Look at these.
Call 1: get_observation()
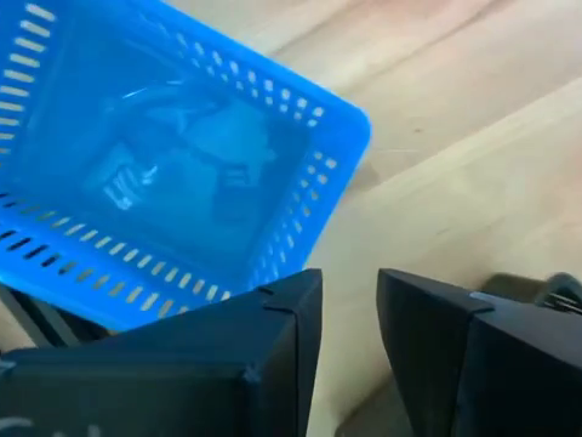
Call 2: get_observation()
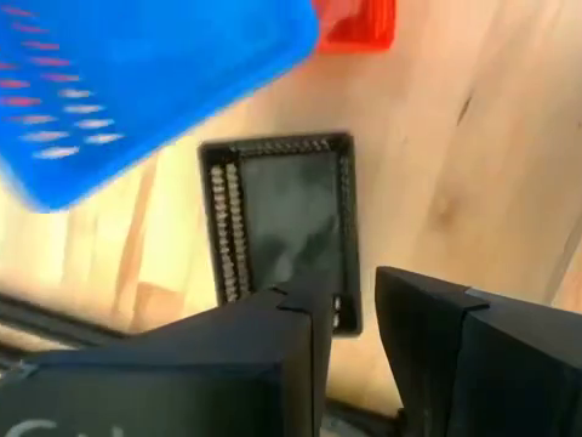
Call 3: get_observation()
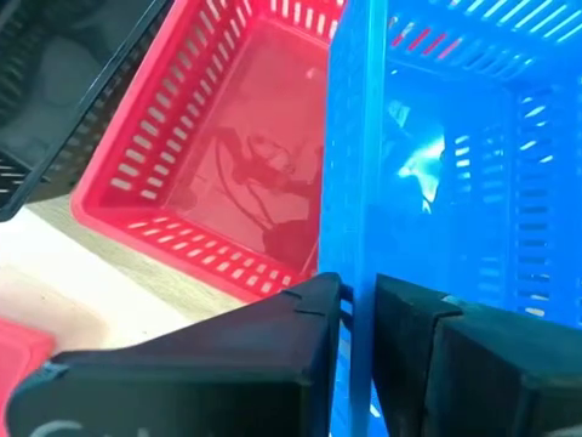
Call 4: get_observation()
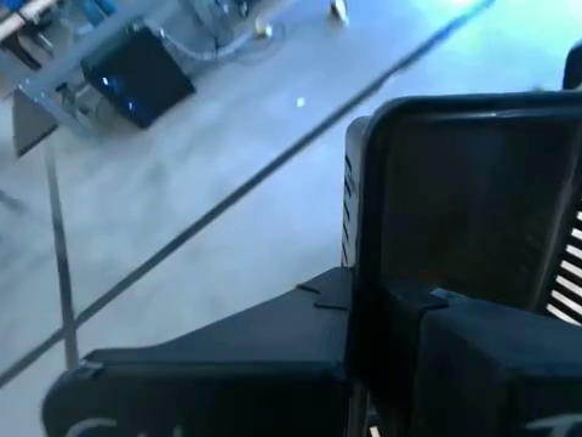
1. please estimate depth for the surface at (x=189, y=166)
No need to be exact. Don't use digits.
two hundred fifteen centimetres
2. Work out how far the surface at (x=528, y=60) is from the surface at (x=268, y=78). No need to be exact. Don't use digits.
one hundred thirty-five centimetres
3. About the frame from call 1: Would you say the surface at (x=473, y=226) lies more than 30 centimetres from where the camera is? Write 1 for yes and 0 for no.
0
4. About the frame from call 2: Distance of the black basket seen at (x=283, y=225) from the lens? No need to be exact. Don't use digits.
thirty-four centimetres
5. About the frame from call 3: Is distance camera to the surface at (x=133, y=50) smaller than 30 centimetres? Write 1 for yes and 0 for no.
1
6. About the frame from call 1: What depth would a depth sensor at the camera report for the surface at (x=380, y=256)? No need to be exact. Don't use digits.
nineteen centimetres
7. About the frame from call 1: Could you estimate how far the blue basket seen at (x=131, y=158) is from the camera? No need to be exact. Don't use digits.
eighteen centimetres
